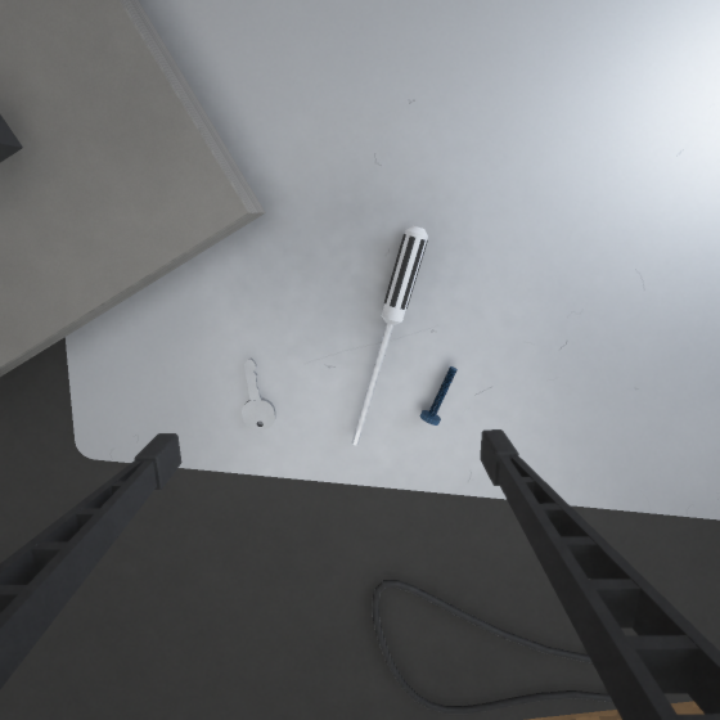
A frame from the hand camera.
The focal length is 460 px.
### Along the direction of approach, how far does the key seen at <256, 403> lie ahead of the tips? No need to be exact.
13 cm.

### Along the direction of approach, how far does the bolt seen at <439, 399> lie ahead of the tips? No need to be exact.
12 cm.

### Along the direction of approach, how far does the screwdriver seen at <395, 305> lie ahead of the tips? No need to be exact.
12 cm.

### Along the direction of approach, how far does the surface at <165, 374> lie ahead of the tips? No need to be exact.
13 cm.

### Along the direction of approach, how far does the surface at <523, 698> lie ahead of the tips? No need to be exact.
14 cm.

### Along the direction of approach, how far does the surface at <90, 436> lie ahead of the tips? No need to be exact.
13 cm.

